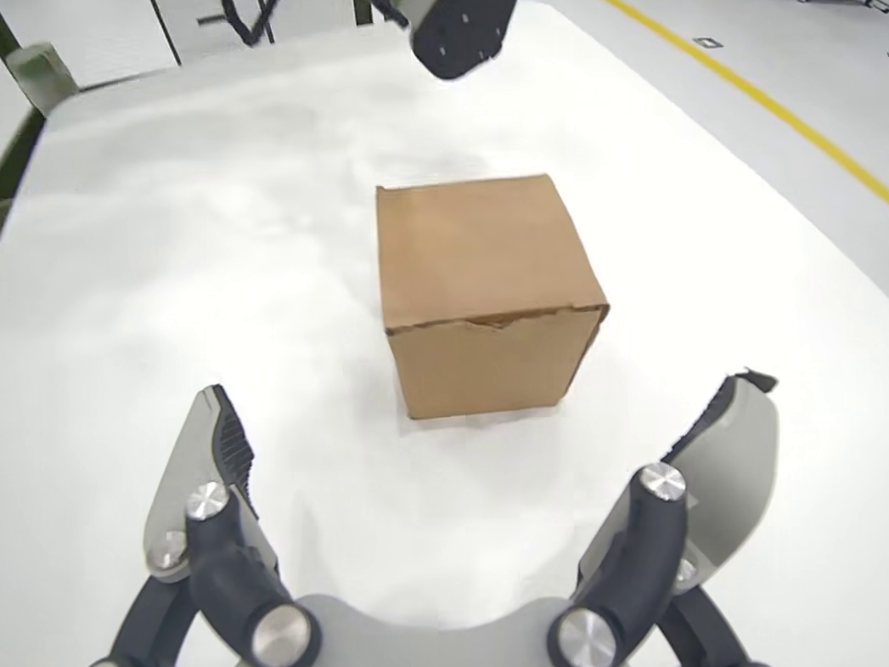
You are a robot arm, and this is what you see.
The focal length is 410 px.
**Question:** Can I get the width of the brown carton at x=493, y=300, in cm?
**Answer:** 8 centimetres

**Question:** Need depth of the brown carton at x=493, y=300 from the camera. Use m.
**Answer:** 0.15 metres

